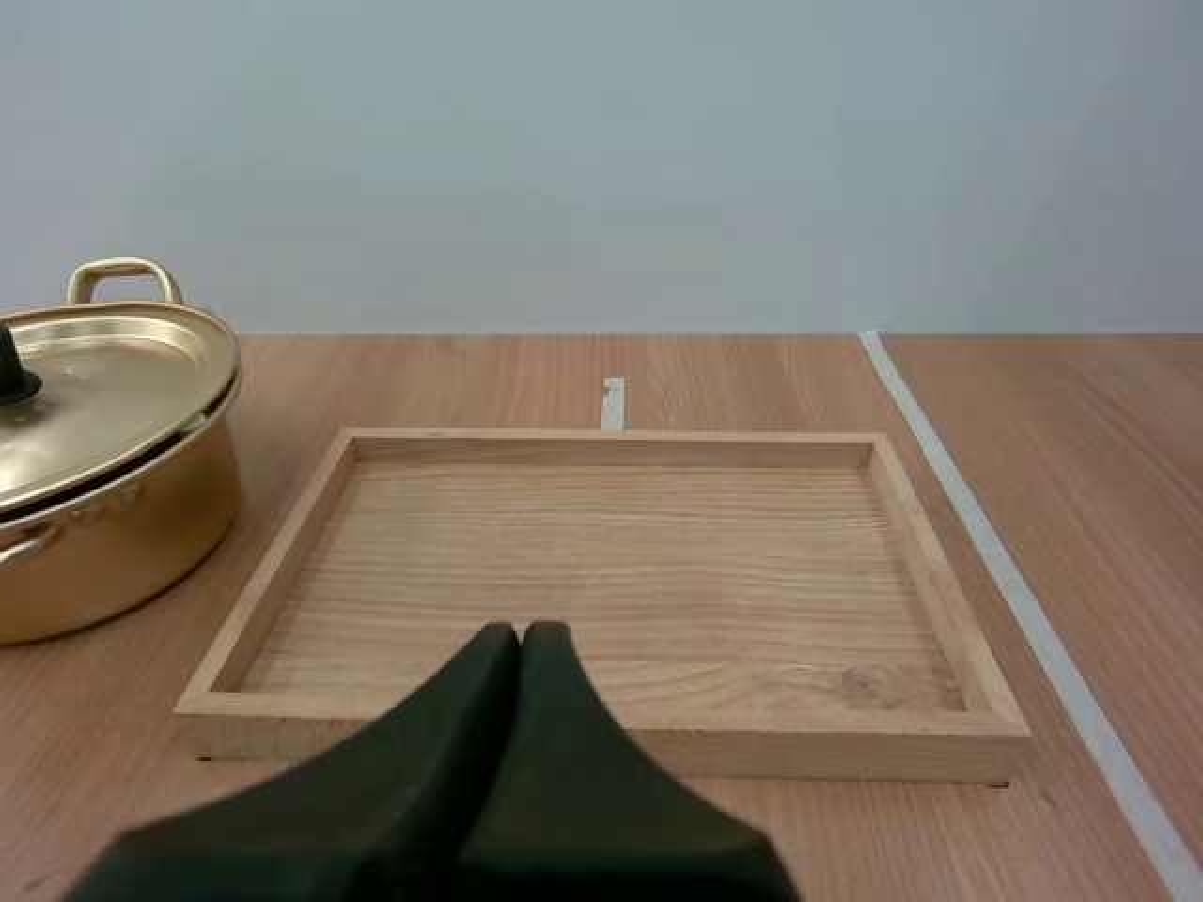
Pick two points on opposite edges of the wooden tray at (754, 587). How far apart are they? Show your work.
Actual size ≈ 26.0 cm
Opposite edges: (243, 593), (969, 608)
Apparent size = √((969 - 243)² + (608 - 593)²) = 726 px
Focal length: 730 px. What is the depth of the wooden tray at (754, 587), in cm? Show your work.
Depth = focal length × actual size / apparent size = 730 × 26.0 / 726 = 26.1 cm
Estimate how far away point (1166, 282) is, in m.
0.450
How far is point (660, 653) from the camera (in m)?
0.260
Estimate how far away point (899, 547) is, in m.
0.301
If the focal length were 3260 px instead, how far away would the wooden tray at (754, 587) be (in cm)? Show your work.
Depth = focal length × actual size / apparent size = 3260 × 26.0 / 726 = 116.7 cm
